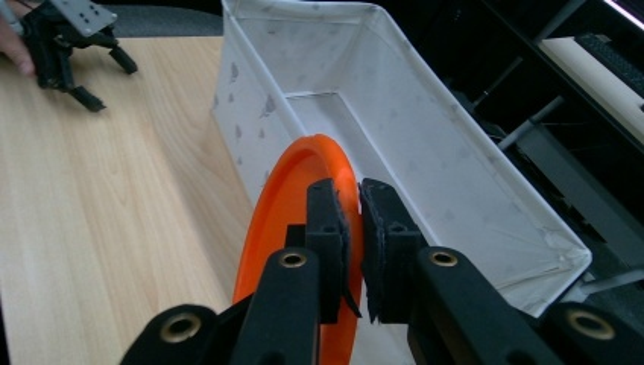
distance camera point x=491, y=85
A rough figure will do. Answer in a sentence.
Measured from the camera, point x=491, y=85 is 202 cm away.
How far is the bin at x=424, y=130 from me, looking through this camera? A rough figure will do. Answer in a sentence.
In this image, the depth of the bin at x=424, y=130 is roughly 53 cm.
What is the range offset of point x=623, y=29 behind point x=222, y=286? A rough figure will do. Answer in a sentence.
The depth gap between point x=222, y=286 and the farther point x=623, y=29 is 95 cm.
